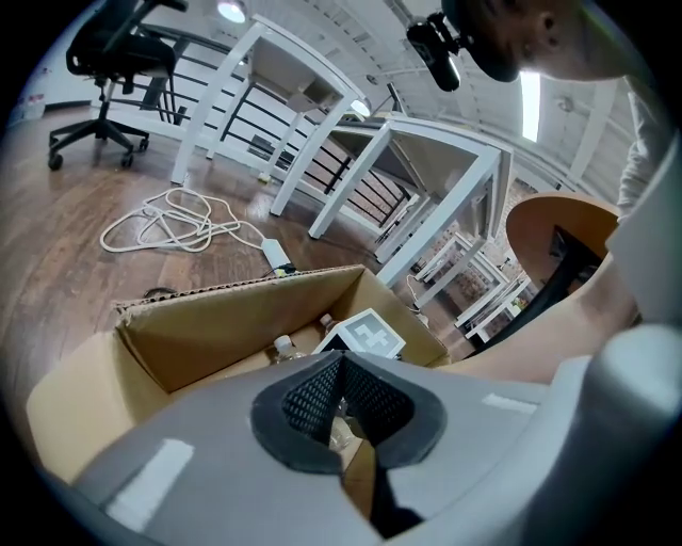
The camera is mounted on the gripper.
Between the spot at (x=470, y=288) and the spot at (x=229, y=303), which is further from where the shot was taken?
The spot at (x=470, y=288) is the farther one.
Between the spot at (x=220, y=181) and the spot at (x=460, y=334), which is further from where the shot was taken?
The spot at (x=460, y=334) is the farther one.
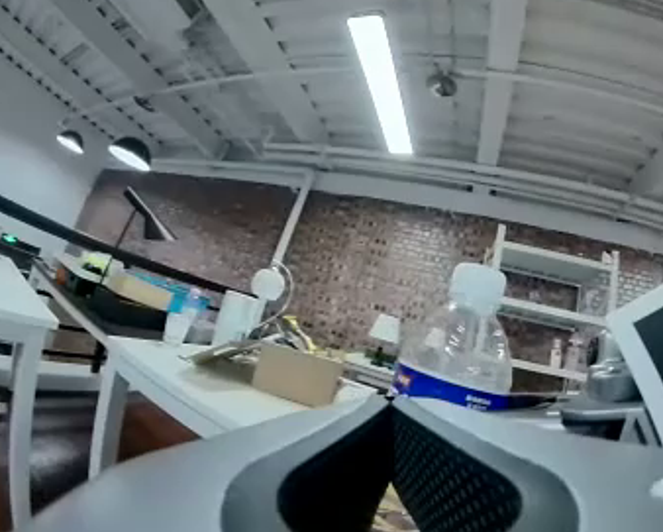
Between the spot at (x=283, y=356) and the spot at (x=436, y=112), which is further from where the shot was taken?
The spot at (x=436, y=112) is the farther one.
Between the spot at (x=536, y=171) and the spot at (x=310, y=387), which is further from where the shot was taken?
The spot at (x=536, y=171) is the farther one.
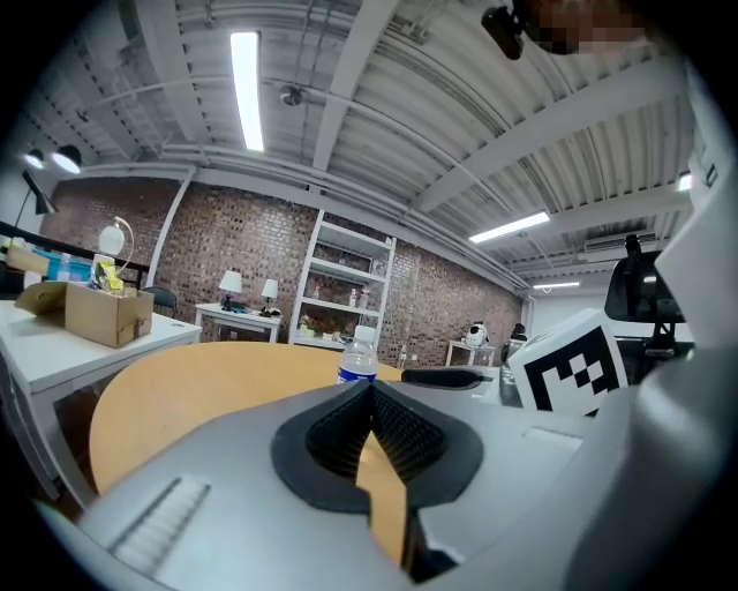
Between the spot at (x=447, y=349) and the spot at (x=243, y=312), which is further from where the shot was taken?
The spot at (x=447, y=349) is the farther one.
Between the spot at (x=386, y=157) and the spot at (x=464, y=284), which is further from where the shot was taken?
The spot at (x=464, y=284) is the farther one.
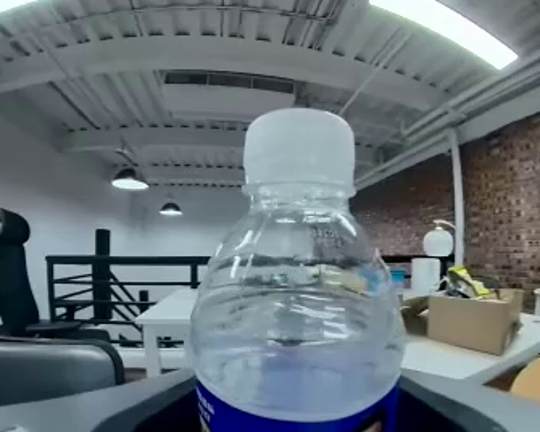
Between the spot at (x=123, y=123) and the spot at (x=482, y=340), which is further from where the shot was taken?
The spot at (x=123, y=123) is the farther one.
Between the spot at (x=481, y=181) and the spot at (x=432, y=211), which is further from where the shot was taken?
The spot at (x=432, y=211) is the farther one.
